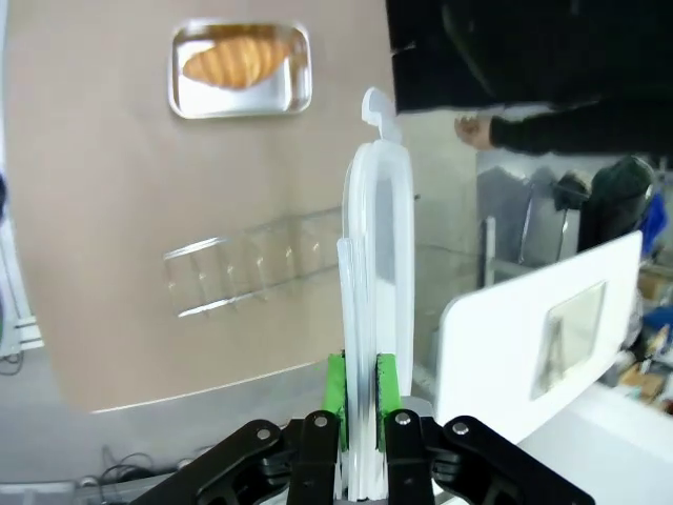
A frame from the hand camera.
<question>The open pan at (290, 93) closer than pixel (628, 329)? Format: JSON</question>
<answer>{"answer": true}</answer>
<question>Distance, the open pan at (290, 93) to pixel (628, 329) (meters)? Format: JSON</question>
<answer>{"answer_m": 1.680}</answer>
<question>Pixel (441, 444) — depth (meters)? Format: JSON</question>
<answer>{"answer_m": 0.093}</answer>
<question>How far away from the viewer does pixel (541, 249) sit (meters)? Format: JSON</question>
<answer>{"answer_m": 2.229}</answer>
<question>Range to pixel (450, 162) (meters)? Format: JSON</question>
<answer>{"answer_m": 1.755}</answer>
